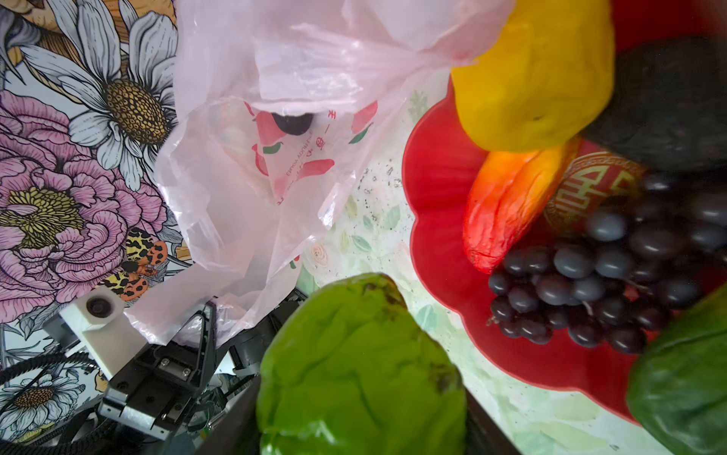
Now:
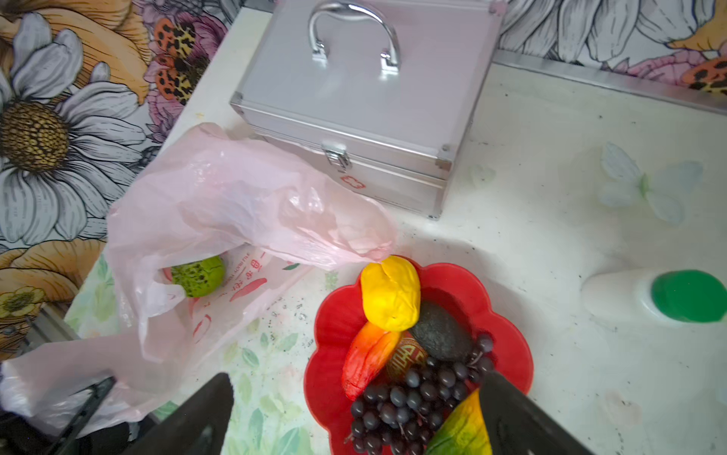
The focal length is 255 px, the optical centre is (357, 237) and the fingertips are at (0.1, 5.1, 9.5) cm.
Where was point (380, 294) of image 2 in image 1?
[489, 75]
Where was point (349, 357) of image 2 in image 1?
[468, 218]
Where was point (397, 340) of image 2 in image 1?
[559, 165]
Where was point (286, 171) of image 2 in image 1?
out of view
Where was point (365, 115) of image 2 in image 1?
out of view
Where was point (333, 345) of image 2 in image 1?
[441, 206]
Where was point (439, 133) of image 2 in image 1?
out of view
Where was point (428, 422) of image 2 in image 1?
[655, 295]
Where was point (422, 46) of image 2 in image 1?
out of view
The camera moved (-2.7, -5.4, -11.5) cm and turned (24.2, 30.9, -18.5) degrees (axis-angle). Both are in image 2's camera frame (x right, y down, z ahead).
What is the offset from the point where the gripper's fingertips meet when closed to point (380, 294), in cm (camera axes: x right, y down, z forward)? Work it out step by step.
Same point in image 1: (489, 75)
Lens distortion: small, but non-square pixels can throw off triangulation
Depth by eye ≈ 26.4 cm
Right of the camera ≈ 2.4 cm
Down from the camera ≈ 5.4 cm
From the fingertips = (right, down, depth) − fingertips = (2.4, 5.4, 26.4) − (0.1, 5.1, 9.5) = (2.3, 0.3, 16.9) cm
Would the fingertips close on that exact spot? no
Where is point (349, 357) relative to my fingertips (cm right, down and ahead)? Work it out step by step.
Same point in image 1: (468, 218)
Lens distortion: small
Corrected for the turn = (468, 218) rotated by (-24.2, -30.9, 18.5) degrees = (309, 342)
Shift in x = 309 − 349 = -40 px
Pixels from centre = 309 − 357 = -48 px
Depth = (focal length × move right − pixels from centre × move ahead) / shift = (255 × (-2.7) − (-48) × (-11.5)) / (-40) = (-688.5 − 552) / (-40) = -1240.5 / (-40) = 31.0 cm
Right of the camera ≈ -0.9 cm
Down from the camera ≈ 13.6 cm
From the fingertips = (right, down, depth) − fingertips = (-0.9, 13.6, 31.0) − (0.1, 5.1, 9.5) = (-1.0, 8.5, 21.5) cm
Would the fingertips close on that exact spot? no
